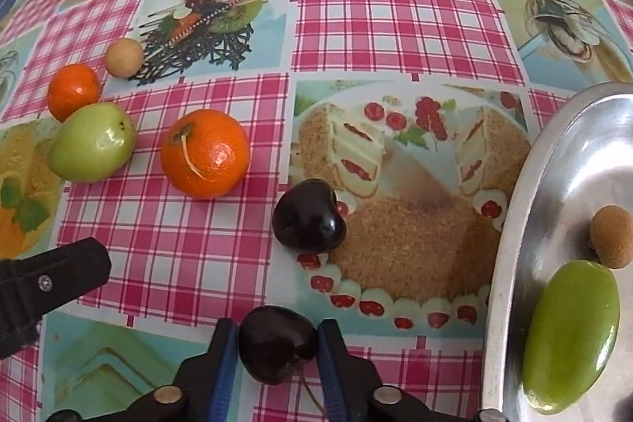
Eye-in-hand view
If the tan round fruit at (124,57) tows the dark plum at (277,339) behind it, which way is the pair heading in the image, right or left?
left

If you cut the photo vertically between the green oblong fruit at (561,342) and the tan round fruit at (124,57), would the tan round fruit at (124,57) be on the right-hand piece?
no

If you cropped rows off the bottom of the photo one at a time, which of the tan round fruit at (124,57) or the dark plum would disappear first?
the dark plum

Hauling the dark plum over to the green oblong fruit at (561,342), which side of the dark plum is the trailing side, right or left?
left

